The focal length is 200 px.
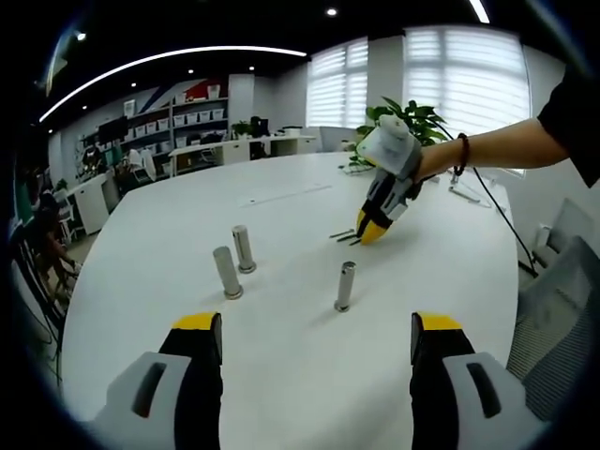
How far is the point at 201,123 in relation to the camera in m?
3.964

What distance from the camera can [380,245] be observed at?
1.083ft

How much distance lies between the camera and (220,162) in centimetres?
281.2

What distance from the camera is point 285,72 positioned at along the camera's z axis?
14.253ft

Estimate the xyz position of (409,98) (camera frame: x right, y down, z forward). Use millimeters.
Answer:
(1343, -1784, 2071)

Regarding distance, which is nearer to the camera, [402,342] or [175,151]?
[402,342]

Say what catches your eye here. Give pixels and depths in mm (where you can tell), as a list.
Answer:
- dark wristband (464, 154): 219 mm
- black sleeve (577, 123)

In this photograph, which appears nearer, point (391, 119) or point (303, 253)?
point (391, 119)

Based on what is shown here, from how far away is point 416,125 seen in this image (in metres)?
0.667

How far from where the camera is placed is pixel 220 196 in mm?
523

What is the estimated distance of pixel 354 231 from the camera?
37.1 centimetres

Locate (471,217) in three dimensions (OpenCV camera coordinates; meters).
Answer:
(0.483, -0.031, 0.459)

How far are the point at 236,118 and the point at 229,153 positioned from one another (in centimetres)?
275.0

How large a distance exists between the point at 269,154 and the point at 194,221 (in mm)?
4085

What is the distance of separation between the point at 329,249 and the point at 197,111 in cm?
549.0

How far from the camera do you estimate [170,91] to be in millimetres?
3218

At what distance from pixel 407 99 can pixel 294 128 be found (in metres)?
2.289

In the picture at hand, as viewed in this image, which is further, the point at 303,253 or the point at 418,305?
the point at 303,253
